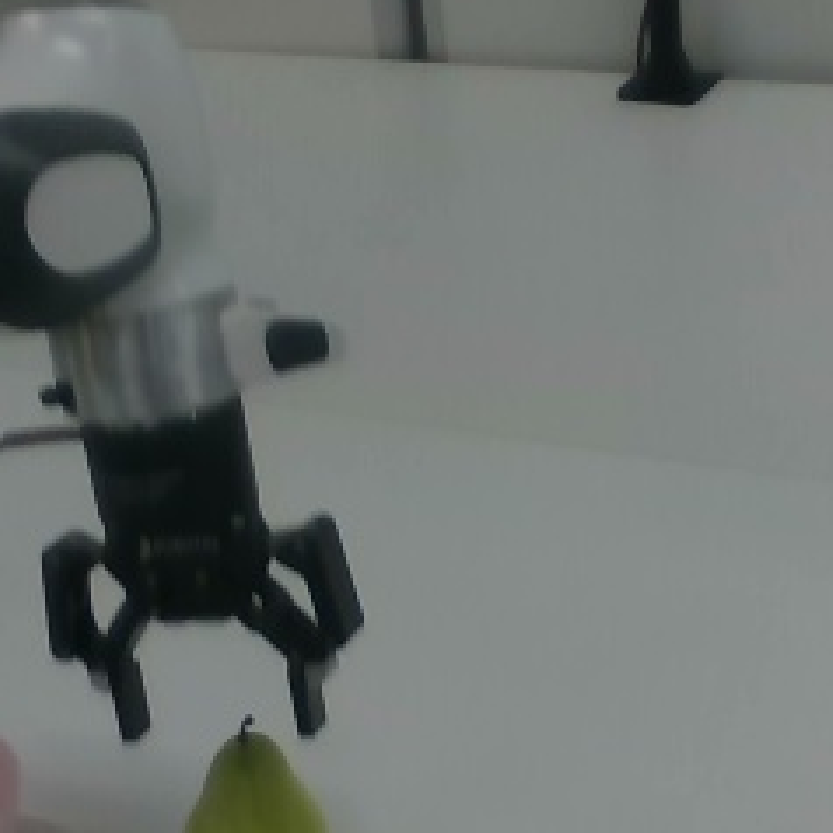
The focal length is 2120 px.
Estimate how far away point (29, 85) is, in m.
0.85
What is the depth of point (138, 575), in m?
0.97
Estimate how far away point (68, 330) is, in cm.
92.0
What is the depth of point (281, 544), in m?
0.96
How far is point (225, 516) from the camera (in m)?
0.96
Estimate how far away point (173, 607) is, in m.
0.98
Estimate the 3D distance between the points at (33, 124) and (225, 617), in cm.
25.6
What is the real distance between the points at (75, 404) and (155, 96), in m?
0.14
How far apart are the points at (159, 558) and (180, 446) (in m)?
0.07
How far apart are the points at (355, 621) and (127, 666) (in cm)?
11.8
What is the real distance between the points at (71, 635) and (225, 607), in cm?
8.6
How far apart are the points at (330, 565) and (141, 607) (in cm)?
9.1
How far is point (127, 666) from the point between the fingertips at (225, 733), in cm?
5.7
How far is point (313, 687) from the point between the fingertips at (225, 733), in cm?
5.8
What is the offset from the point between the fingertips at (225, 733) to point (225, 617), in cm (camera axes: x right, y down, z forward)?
0.2, -5.6, -3.3
